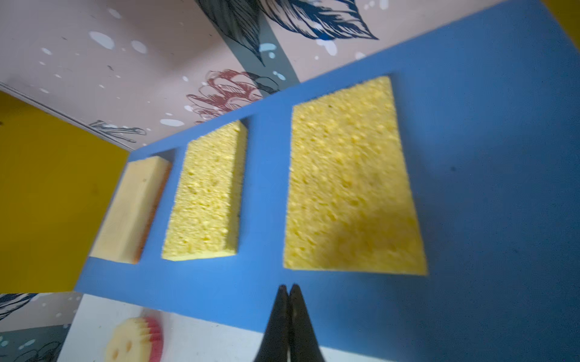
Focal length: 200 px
Teleop here, how wide is the yellow sponge @ (351, 217) so I can set the jaws (centimeters)?
Answer: 7.4 centimeters.
I'd like the real length of the yellow sponge @ (351, 217), please. Measure in centimeters.
Answer: 12.0 centimeters.
Depth reading at the blue board (centimeters)?
Answer: 12.4 centimeters.
